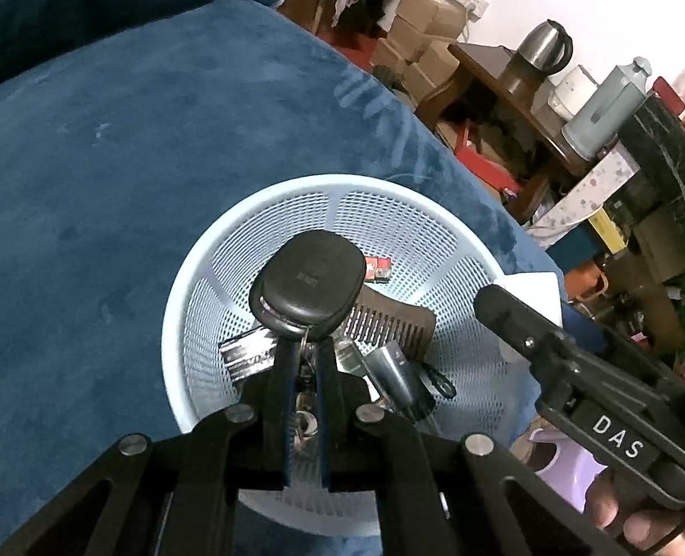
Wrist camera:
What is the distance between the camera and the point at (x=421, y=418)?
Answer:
The camera is 10.2in from the point at (x=421, y=418).
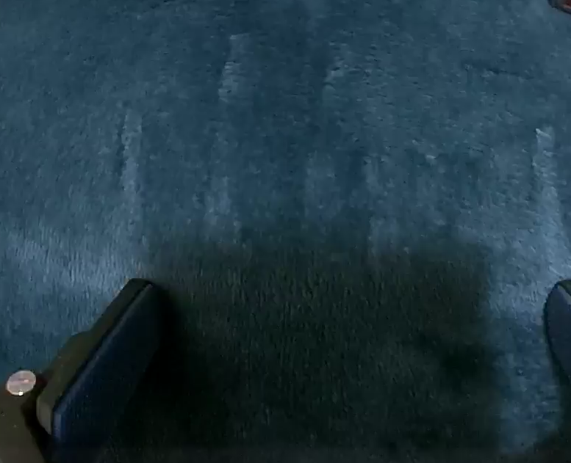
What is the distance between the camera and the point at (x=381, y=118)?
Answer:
The camera is 3.9in from the point at (x=381, y=118).
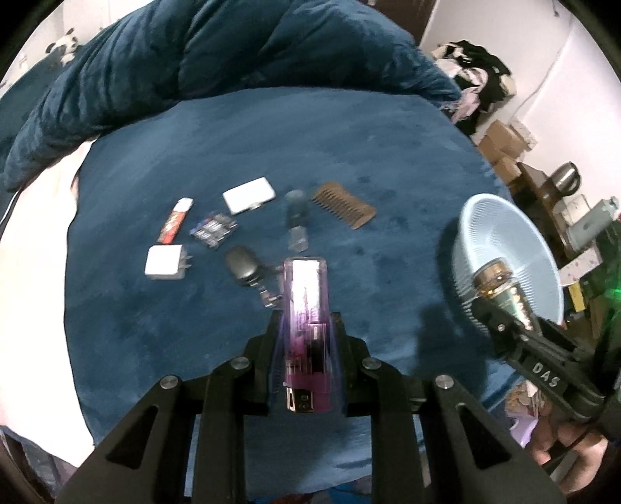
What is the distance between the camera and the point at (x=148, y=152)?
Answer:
The camera is 15.0in from the point at (x=148, y=152).
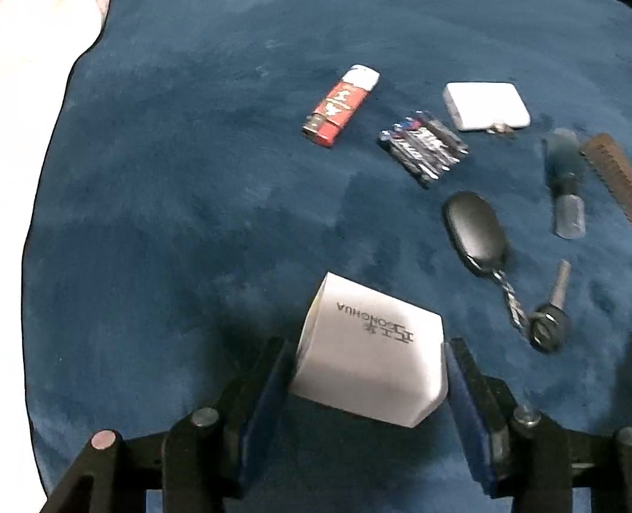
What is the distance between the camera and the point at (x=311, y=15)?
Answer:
The camera is 11.0in from the point at (x=311, y=15).
